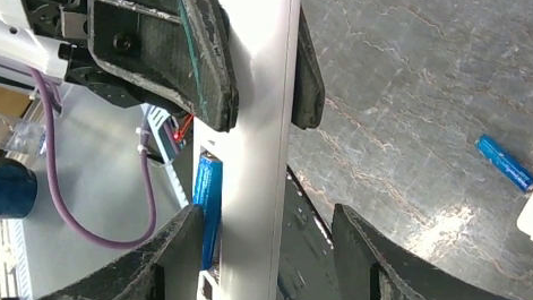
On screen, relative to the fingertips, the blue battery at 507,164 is higher.
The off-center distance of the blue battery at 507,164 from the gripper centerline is 14.4cm to the right.
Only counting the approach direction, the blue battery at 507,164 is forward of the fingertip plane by 8.2cm.
